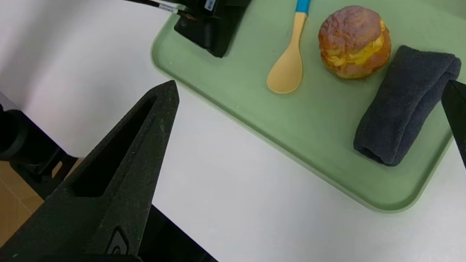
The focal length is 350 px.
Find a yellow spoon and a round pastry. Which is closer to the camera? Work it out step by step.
Yellow spoon: pixel (284, 78), depth ≈ 41.3 cm
Round pastry: pixel (353, 31), depth ≈ 34.7 cm
Depths: 34.7 < 41.3
Closer to the camera: round pastry
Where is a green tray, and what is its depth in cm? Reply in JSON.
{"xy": [448, 14], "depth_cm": 38.3}
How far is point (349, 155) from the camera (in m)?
0.37
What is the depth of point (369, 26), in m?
0.35
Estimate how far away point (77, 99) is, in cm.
50.2
